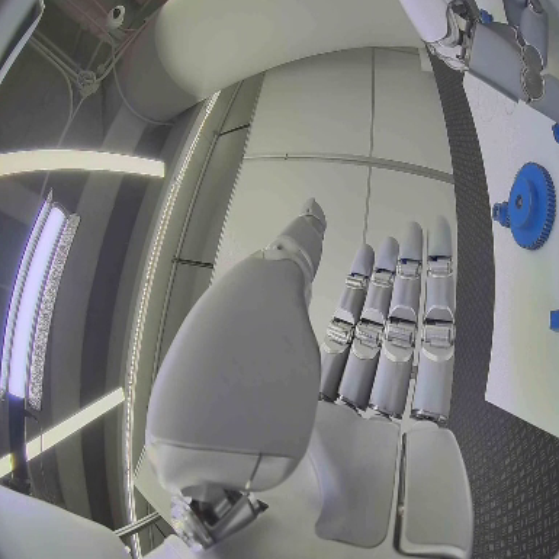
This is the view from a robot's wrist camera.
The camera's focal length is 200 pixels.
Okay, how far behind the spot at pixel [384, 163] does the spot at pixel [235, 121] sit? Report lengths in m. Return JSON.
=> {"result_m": 0.90}
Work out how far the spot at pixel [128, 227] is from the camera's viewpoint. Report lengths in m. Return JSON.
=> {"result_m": 1.52}
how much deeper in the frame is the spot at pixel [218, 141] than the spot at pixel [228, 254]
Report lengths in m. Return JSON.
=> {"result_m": 0.56}
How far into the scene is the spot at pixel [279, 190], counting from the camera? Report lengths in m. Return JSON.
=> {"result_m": 1.16}
